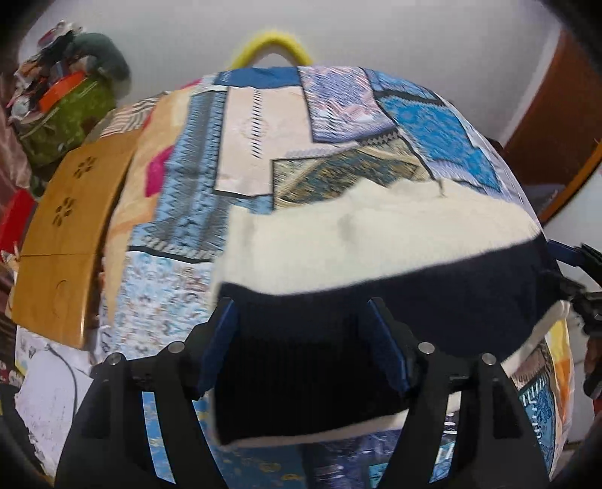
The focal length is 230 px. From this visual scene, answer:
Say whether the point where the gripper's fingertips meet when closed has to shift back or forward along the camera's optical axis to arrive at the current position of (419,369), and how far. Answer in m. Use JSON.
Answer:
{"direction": "back", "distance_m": 0.065}

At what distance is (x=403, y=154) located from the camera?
0.33 m

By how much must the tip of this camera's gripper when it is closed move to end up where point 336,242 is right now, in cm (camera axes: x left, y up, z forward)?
(-2.8, 3.5, 5.1)

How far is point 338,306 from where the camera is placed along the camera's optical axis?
145 mm

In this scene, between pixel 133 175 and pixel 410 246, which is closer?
pixel 410 246

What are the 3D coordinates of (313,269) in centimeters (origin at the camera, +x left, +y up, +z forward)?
(-0.8, -1.9, 16.6)

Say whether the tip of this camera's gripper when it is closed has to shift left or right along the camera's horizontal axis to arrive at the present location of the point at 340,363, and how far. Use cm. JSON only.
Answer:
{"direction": "right", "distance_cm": 2.2}

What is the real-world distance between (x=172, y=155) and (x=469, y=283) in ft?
1.41

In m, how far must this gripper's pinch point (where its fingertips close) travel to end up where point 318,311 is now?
0.02

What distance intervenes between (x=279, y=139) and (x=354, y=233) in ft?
0.95

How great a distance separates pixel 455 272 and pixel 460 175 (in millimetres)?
227

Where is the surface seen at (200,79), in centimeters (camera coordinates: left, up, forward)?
(25.9, 41.6, 44.1)

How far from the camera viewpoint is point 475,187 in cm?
29.3

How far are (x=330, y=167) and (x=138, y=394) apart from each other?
0.36m

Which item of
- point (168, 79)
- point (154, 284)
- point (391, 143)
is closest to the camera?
point (154, 284)

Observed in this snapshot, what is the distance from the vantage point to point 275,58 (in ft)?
3.15

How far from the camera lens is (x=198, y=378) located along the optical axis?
6.3 cm

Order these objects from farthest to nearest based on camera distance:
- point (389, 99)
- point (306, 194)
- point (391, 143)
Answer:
point (389, 99) → point (391, 143) → point (306, 194)

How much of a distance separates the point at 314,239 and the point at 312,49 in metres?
1.29

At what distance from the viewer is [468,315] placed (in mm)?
134

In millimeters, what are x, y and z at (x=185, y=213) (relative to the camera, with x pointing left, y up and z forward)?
(160, 40, 290)

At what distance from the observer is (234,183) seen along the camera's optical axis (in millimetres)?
340

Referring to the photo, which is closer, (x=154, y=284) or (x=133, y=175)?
(x=154, y=284)

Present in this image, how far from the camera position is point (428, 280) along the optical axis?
15.5 cm

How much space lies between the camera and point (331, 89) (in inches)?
16.79

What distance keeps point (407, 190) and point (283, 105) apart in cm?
30.7

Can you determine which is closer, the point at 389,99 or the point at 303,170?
the point at 303,170
